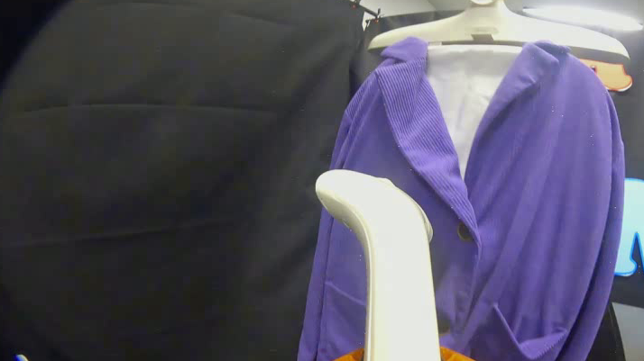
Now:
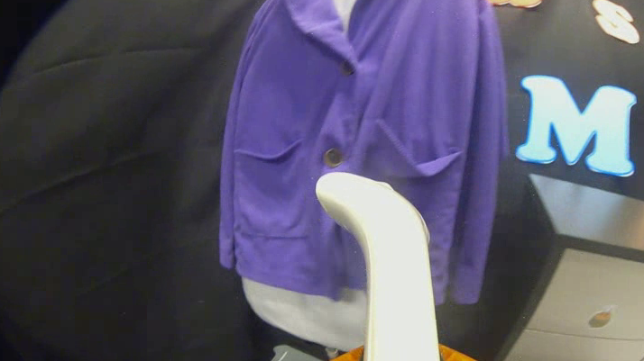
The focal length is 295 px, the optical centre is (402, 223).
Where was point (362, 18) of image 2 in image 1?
[484, 159]
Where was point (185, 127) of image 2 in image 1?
[260, 198]
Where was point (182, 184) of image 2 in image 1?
[253, 256]
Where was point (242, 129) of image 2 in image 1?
[333, 261]
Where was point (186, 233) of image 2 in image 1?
[250, 303]
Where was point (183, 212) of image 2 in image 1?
[250, 283]
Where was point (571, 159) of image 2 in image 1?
out of view
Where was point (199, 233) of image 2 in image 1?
[265, 304]
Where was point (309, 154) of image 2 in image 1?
hidden
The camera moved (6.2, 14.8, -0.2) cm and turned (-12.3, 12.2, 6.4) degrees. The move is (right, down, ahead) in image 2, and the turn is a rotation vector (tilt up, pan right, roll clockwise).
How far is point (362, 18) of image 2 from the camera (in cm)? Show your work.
Match in image 1: (484, 159)
Lens distortion: too large to triangulate
Depth: about 28.1 cm
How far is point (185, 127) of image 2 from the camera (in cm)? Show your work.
Match in image 1: (260, 198)
Lens distortion: too large to triangulate
Depth: about 68.3 cm
